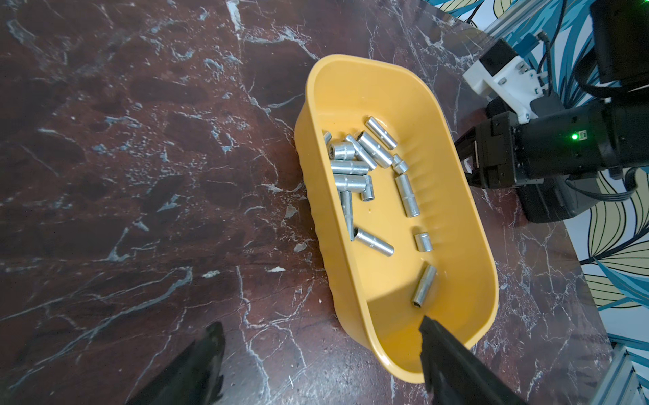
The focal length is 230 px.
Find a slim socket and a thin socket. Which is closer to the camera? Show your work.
Slim socket: pixel (427, 279), depth ~ 25.1 cm
Thin socket: pixel (366, 238), depth ~ 22.4 cm
Compare the depths: 22.4 < 25.1
Closer: thin socket
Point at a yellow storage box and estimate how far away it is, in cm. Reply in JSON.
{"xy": [355, 87], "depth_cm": 23.2}
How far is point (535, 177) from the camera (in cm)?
22.7
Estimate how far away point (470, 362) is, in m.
0.069
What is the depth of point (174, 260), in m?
0.160
